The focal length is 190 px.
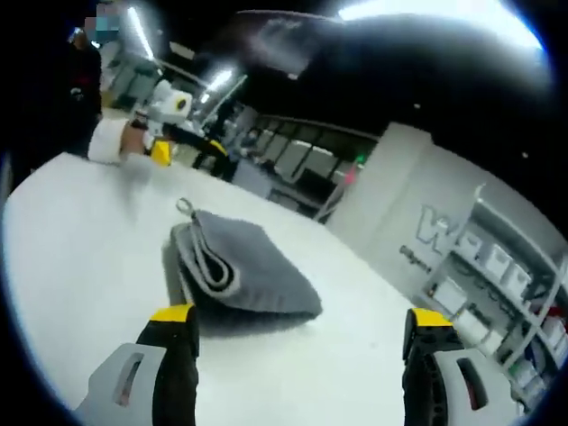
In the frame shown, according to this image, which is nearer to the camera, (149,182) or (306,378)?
(306,378)

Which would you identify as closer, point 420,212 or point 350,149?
point 420,212

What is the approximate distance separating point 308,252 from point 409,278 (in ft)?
7.07

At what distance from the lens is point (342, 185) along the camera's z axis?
8.630 feet

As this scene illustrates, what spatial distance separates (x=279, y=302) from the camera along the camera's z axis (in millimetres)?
178

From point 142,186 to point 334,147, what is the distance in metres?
4.01

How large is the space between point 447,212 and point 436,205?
178mm

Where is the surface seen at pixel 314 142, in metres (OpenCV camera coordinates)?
(0.685, -1.644, 4.207)

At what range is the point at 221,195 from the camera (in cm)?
54.8

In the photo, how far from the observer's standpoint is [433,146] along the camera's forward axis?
200.0 centimetres

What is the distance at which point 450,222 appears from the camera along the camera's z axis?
5.628ft

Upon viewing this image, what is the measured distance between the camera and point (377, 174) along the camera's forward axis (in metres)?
2.40

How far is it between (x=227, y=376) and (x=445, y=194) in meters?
2.77

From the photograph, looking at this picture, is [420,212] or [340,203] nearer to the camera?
[420,212]

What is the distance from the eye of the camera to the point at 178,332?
0.211 feet

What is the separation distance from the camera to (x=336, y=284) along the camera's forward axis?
43.0cm

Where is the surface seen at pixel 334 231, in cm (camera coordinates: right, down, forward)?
(71.8, 25.8, 267.5)
